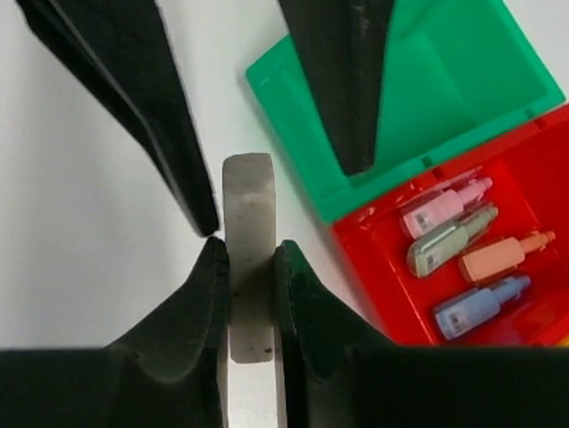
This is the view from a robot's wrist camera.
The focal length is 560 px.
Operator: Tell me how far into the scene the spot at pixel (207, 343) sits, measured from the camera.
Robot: 8.4 centimetres.
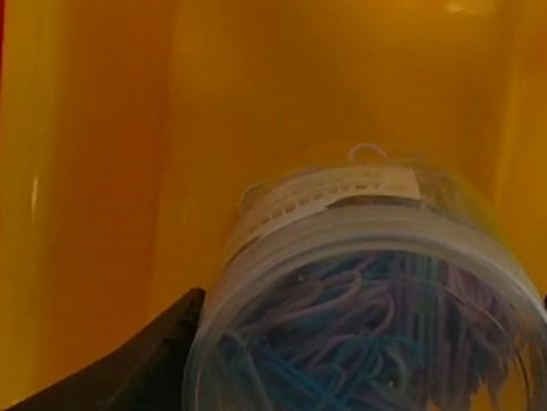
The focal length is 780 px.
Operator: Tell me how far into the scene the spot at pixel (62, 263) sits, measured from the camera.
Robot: 16.2 centimetres.
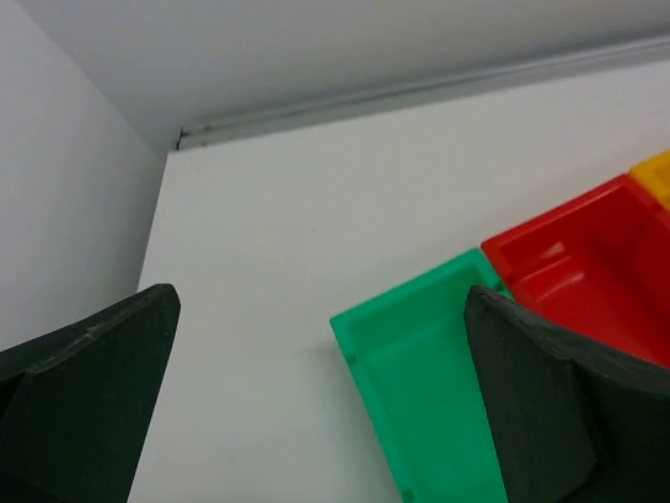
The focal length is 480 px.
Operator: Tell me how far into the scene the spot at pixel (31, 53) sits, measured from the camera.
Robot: 49.9 centimetres.
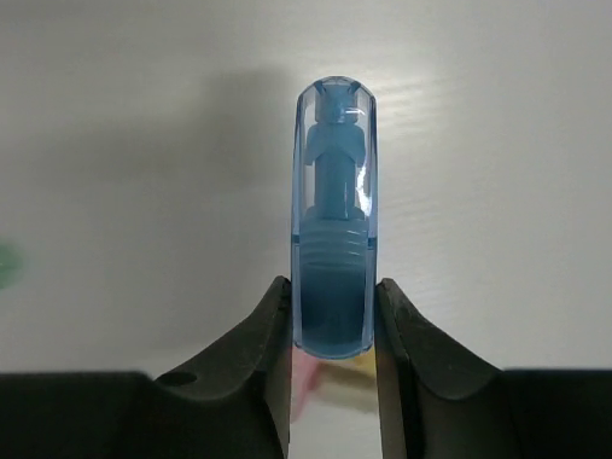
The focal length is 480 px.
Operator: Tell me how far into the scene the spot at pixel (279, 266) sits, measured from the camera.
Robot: 21.5 centimetres.
